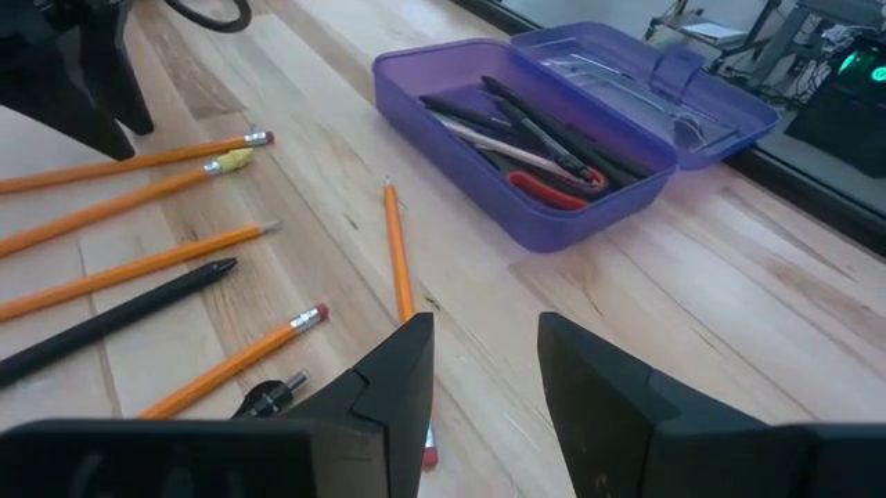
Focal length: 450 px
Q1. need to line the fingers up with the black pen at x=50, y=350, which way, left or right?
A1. Left.

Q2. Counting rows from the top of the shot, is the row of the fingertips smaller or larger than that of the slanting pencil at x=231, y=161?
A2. Larger.

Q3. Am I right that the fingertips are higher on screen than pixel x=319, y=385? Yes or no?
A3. Yes.

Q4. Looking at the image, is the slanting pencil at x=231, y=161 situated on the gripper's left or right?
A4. Left.

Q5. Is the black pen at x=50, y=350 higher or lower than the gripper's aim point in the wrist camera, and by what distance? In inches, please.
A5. Down by 2.0 in.

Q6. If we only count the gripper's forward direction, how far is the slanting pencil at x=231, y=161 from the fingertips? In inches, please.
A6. 8.0 in.

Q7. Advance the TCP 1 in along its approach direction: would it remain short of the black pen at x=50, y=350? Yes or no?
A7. Yes.

